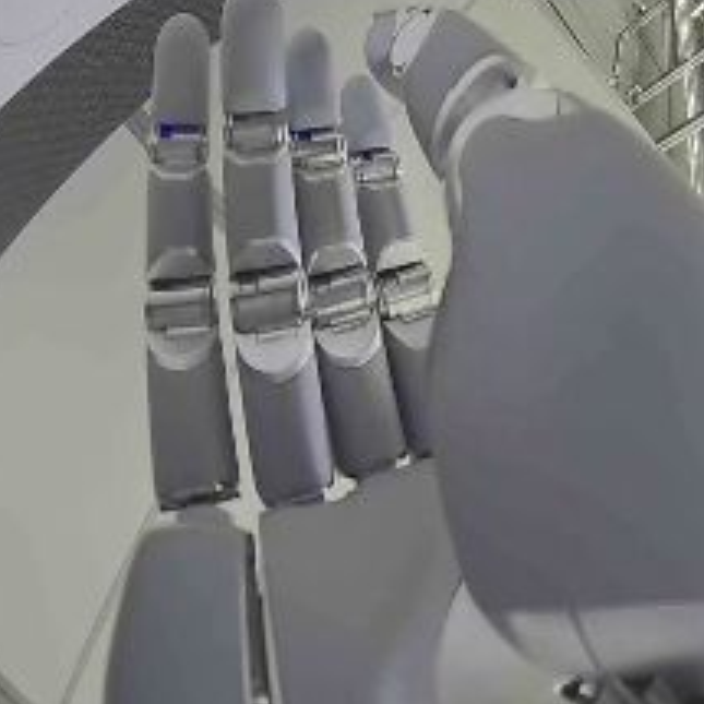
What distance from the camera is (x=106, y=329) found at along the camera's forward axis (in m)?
0.65

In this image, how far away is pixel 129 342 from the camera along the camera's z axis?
0.66m

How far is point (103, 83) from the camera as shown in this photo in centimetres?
25.2

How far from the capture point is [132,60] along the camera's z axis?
0.865 ft
